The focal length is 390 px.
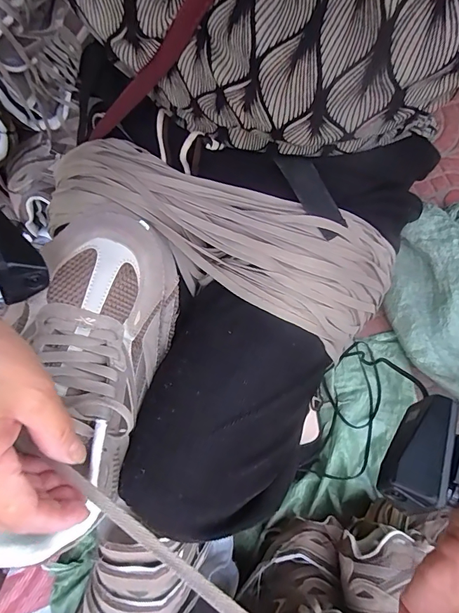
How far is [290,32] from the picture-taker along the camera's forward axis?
7.59 inches

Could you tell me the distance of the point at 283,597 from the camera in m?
0.56

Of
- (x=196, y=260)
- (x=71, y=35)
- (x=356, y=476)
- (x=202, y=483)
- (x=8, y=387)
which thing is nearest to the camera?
(x=8, y=387)

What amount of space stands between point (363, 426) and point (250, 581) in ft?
1.08

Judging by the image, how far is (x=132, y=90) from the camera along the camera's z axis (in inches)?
11.06

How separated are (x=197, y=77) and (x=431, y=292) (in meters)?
0.71

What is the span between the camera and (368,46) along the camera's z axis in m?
0.18

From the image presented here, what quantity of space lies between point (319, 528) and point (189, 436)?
0.46m

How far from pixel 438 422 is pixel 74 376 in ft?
0.79

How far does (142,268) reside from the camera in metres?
0.32

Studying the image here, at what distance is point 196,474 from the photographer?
276 millimetres

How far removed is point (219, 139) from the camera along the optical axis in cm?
31.0

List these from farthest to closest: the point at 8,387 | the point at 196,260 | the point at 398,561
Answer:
the point at 398,561 → the point at 196,260 → the point at 8,387

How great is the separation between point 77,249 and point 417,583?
0.30 metres

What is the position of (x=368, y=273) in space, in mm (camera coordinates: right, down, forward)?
(127, -30, 359)

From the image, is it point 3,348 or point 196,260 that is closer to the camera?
point 3,348

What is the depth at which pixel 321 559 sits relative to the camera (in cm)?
58.7

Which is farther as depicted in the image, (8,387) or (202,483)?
(202,483)

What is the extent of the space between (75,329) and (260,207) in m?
0.18

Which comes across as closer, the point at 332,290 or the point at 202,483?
the point at 202,483

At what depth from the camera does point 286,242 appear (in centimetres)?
33.4

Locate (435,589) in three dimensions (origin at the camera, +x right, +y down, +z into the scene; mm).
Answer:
(107, 147, 205)

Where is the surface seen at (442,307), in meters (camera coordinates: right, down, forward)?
(0.423, 0.002, 0.782)
